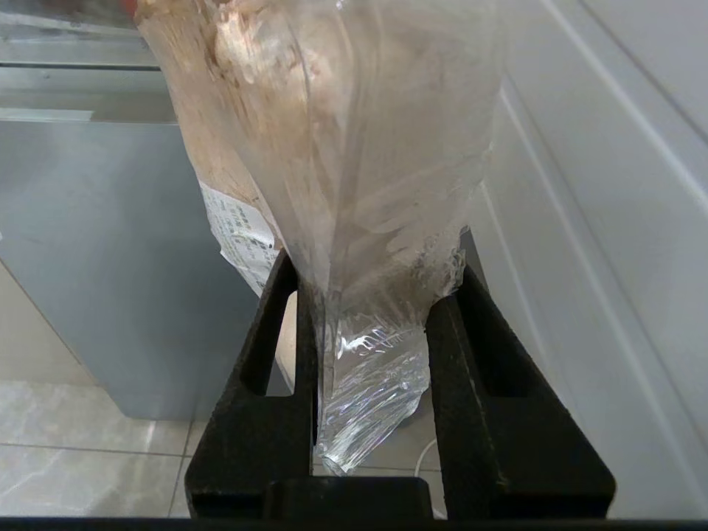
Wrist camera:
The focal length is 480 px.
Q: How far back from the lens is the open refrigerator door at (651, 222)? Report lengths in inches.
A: Roughly 7.2 inches
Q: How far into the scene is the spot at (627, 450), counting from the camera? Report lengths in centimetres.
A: Roughly 18.9 centimetres
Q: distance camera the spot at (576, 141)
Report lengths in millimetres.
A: Roughly 230 millimetres
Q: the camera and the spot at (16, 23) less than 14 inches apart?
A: No
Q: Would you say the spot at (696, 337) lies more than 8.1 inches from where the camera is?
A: No
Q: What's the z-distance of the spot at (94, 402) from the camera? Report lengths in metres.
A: Roughly 1.078 metres
